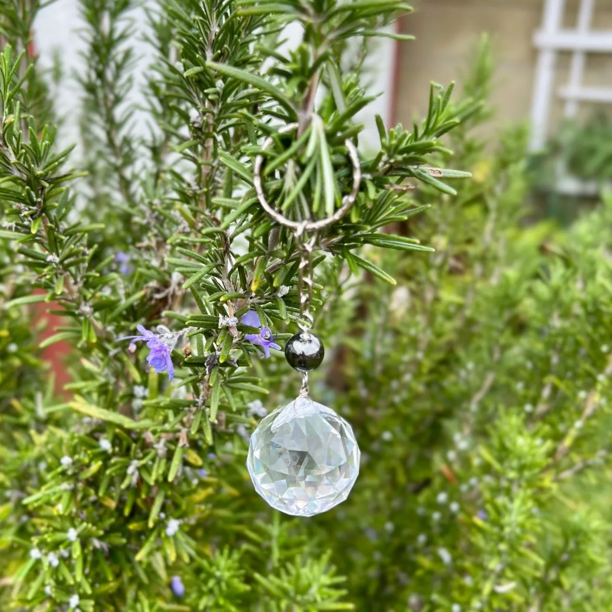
Tell me if the black metal bead at column 304, row 352 is nearer to the camera than 30 centimetres. Write 1 for yes and 0 for no. Answer: 1
Tell me if the small jump ring at column 310, row 223 is nearer to the camera than 32 centimetres. Write 1 for yes and 0 for no. Answer: 1
Tell me if the spot at column 316, row 454 is nearer to the camera than 11 centimetres. Write 1 for yes and 0 for no. Answer: 0
Tell me if the purple rosemary flower at column 156, row 349 is nearer to the camera than 33 centimetres. Write 1 for yes and 0 for no. Answer: 1
Tell me if the faceted crystal ball is nearer to the camera than 50 centimetres. Write 1 for yes and 0 for no. Answer: 1
Tell me if the spot at column 294, row 502 is nearer to the camera than 60 centimetres. Write 1 for yes and 0 for no. Answer: 1
does the spot at column 120, row 356 sit further than 20 centimetres away from the lens
Write 1 for yes and 0 for no. Answer: 1
